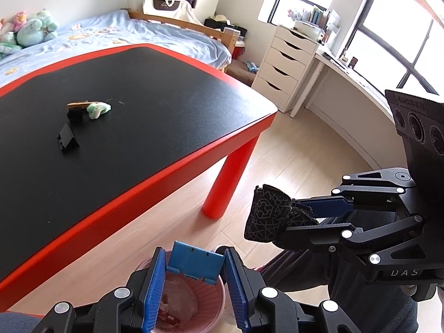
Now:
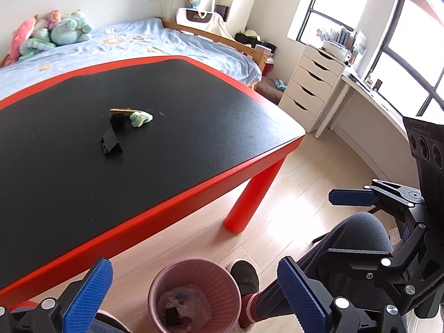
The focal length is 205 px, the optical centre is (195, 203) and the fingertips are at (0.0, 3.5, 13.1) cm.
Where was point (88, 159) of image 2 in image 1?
[46, 159]
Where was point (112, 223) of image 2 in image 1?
[73, 221]
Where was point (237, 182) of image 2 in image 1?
[206, 164]
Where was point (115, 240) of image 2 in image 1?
[81, 237]
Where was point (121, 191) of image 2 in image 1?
[80, 187]
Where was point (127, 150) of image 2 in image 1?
[84, 144]
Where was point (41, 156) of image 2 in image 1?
[1, 162]
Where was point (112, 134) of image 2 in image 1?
[68, 129]
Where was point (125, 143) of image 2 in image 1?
[83, 136]
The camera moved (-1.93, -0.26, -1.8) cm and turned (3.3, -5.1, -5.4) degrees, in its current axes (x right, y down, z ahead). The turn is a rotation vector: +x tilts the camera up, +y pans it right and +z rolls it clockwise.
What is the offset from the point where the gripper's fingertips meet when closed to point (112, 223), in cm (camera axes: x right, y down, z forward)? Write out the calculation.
In image 1: (73, 221)
Lens distortion: too large to triangulate
Depth ≈ 19.6 cm
Right of the camera ≈ -8.5 cm
Down from the camera ≈ 2.1 cm
From the fingertips = (right, down, depth) − fingertips = (-8.5, 2.1, 19.6) − (0.0, 3.5, 13.1) = (-8.5, -1.4, 6.5) cm
Between the fingers? no
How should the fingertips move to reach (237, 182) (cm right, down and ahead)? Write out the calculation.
In image 1: (206, 164)
Lens distortion: too large to triangulate
Depth ≈ 30.2 cm
Right of the camera ≈ 6.4 cm
Down from the camera ≈ -3.1 cm
From the fingertips = (right, down, depth) − fingertips = (6.4, -3.1, 30.2) − (0.0, 3.5, 13.1) = (6.4, -6.6, 17.1) cm
Between the fingers? no
